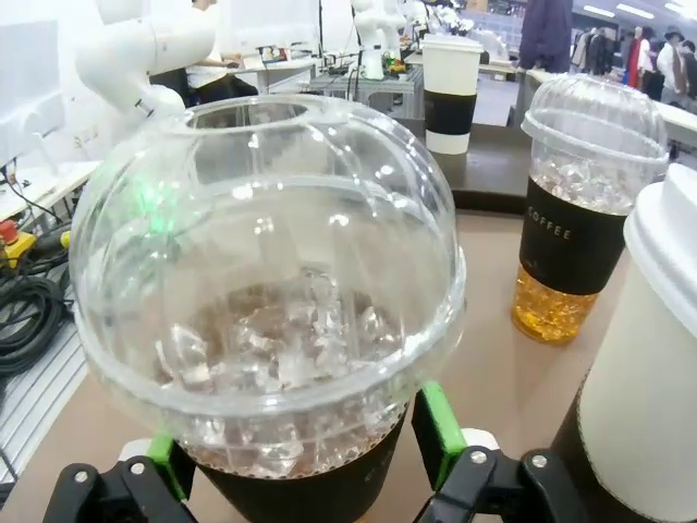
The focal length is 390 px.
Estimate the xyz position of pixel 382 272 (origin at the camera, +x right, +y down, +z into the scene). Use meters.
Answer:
(0.007, 0.000, 0.080)

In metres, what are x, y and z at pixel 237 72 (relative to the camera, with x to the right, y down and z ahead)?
(-0.637, -1.143, 2.003)

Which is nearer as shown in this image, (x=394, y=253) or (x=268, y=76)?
(x=394, y=253)

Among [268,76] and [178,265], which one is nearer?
[178,265]

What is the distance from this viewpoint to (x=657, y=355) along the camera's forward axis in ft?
0.219

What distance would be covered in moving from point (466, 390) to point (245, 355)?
18.6 cm

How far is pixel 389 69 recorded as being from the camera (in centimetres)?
215.2

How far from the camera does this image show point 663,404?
0.211ft

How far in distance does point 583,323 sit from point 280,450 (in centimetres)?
24.6

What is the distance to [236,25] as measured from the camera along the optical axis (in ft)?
5.964

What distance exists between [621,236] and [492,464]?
17.5 centimetres

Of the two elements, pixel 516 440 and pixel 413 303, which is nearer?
pixel 413 303

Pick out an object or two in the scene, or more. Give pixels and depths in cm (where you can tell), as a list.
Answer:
- dark sleeve [315,490]: 9.3 cm
- dome lid [267,217]

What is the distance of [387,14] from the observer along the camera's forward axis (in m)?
1.959

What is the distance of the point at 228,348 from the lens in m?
0.075

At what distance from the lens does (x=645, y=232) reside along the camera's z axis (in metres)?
0.072

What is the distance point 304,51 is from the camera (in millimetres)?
2195

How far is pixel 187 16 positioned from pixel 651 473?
0.743 meters
